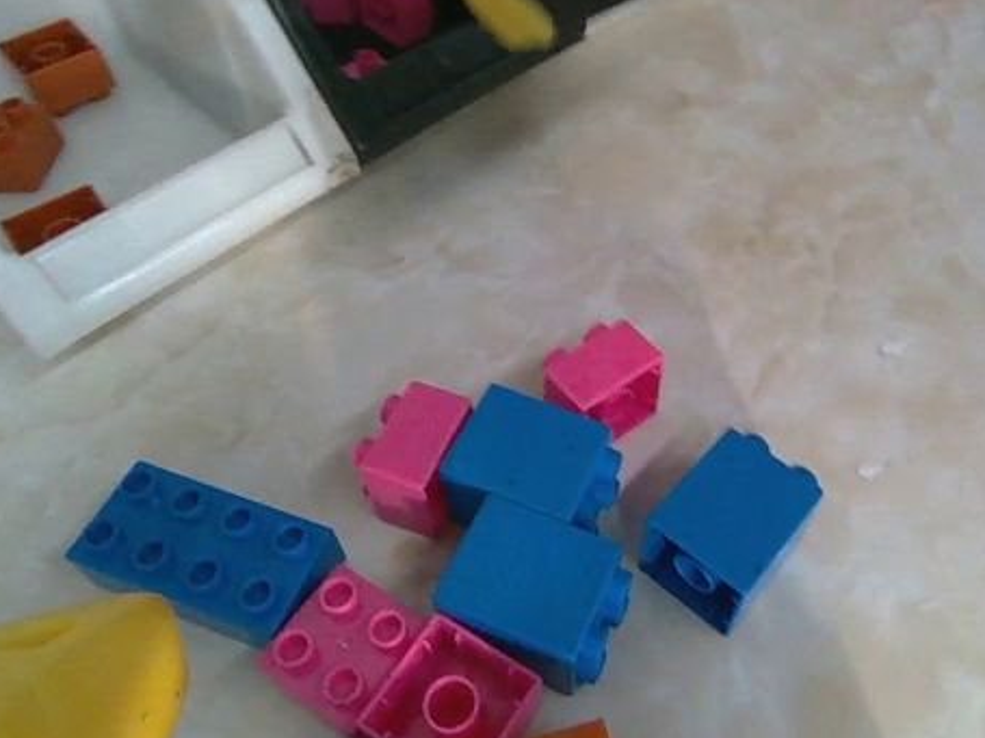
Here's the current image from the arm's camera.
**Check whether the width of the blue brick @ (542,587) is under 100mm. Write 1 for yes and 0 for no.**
1

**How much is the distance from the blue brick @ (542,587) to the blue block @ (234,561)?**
83mm

